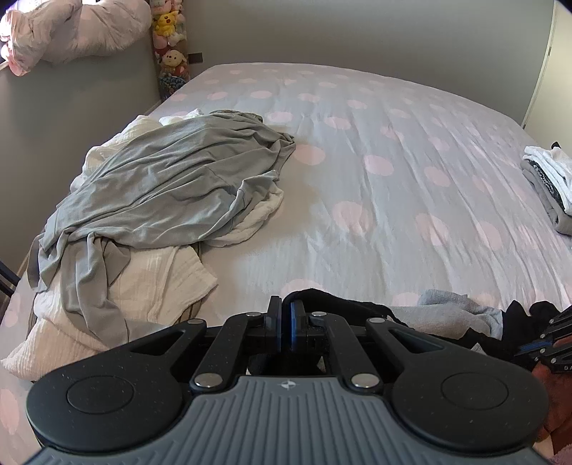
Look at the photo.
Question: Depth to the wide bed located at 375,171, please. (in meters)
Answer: 0.516

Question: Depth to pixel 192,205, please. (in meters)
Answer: 0.385

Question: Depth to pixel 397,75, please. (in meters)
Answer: 1.654

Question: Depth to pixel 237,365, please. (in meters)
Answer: 0.070

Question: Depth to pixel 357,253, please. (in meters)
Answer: 0.385

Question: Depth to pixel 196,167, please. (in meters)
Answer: 0.402

